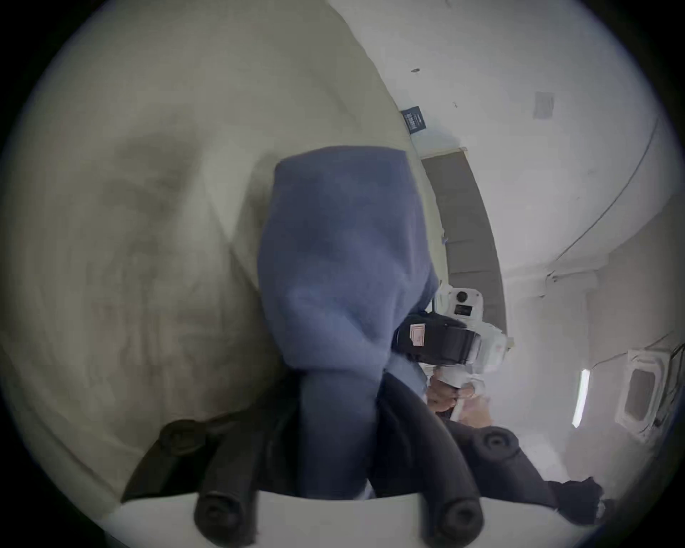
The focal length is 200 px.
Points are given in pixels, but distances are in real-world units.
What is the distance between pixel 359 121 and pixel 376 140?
66mm

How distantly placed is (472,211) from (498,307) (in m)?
0.506

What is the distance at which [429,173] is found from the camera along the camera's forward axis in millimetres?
1066

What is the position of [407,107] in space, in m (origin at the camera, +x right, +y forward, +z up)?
(0.362, 0.835, 0.935)

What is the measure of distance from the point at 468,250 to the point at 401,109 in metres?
0.858

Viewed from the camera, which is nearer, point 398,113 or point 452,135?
point 398,113

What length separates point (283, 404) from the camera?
0.216 ft

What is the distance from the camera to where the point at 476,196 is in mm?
895

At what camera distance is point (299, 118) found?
11.4 centimetres

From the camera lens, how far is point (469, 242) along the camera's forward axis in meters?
0.866

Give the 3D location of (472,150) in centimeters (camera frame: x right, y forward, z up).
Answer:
(89.4, 103.4, 86.3)

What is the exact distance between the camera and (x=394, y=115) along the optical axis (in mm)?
554

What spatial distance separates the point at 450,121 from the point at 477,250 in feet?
2.643

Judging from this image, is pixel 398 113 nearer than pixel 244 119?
No

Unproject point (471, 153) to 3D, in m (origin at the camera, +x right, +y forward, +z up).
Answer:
(0.902, 1.070, 0.855)

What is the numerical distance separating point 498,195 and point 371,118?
6.146 ft

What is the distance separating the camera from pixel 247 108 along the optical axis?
76 millimetres

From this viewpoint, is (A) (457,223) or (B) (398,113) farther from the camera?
(A) (457,223)

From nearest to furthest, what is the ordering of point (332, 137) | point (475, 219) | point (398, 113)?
point (332, 137) → point (398, 113) → point (475, 219)

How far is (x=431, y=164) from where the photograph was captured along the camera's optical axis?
42.36 inches

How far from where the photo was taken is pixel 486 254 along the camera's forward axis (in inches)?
32.04

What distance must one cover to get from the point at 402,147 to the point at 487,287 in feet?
2.322

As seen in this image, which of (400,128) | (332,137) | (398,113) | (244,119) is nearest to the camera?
(244,119)
